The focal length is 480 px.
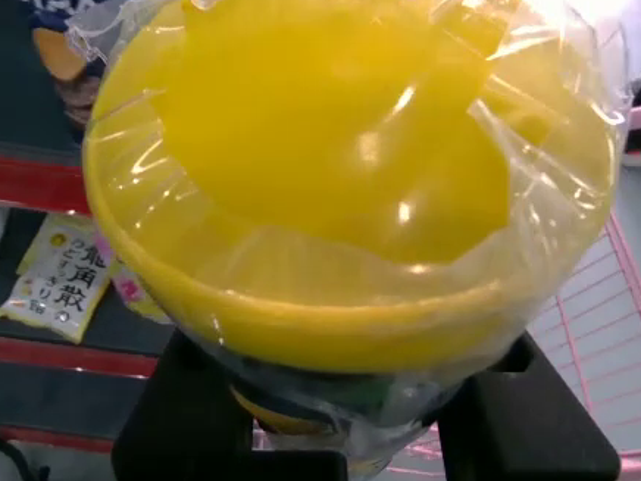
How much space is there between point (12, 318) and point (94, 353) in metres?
0.13

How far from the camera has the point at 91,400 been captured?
3.317 feet

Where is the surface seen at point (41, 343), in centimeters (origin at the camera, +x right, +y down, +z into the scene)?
(-40.7, 15.0, 67.4)

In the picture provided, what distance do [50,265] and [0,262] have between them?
0.09 m

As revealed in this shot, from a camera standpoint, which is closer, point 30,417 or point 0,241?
point 0,241

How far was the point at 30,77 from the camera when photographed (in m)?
0.38

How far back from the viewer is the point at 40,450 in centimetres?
107.8

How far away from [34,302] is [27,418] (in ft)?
1.52

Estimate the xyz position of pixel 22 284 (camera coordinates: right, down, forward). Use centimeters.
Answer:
(-44.3, 6.6, 68.5)

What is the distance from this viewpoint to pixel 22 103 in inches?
14.37

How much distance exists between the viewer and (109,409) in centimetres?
100.9

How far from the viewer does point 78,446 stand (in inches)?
39.79

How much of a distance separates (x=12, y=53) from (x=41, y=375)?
843 millimetres

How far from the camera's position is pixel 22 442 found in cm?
101.0

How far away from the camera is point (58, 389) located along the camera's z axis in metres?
1.01

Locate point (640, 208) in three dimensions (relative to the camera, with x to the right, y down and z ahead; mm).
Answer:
(1187, -120, 1846)

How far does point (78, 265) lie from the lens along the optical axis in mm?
716

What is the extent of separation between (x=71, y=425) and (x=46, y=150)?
2.814ft

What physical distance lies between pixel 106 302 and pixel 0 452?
0.65m
